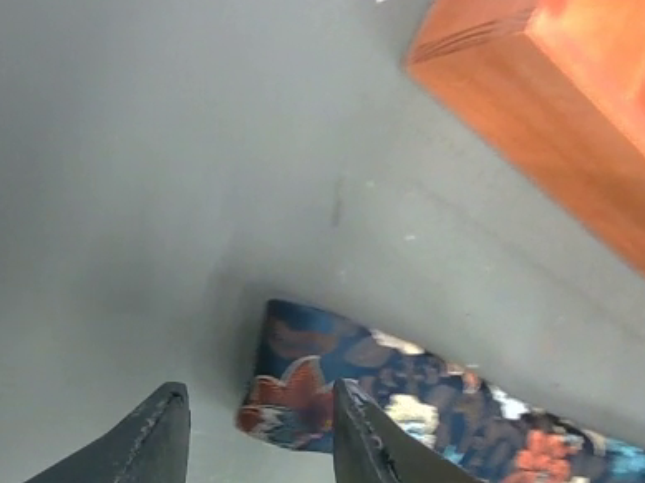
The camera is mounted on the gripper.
Input: is the gripper right of the orange compartment tray at (x=634, y=57)
[A] Yes
[B] No
Output: [B] No
Input: How far forward of the tool tip is the orange compartment tray at (x=634, y=57), along the tool axis?
[A] 12 inches
[B] 5 inches
Output: [B] 5 inches
